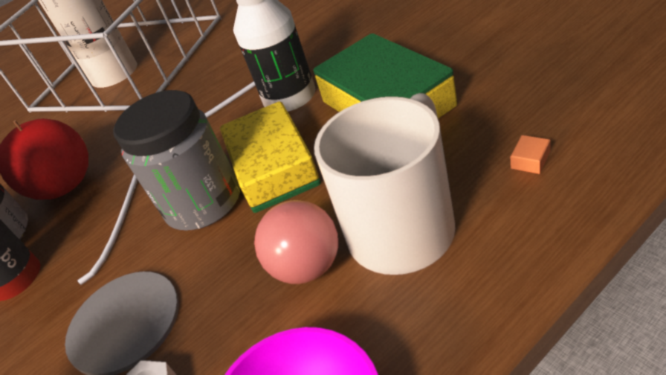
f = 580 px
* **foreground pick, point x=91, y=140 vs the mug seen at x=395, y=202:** the mug seen at x=395, y=202
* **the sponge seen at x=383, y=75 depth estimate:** 0.498 m
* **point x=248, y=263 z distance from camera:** 0.434 m
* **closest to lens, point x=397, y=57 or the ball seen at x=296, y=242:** the ball seen at x=296, y=242
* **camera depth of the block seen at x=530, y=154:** 0.423 m
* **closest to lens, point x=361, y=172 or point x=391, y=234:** point x=391, y=234
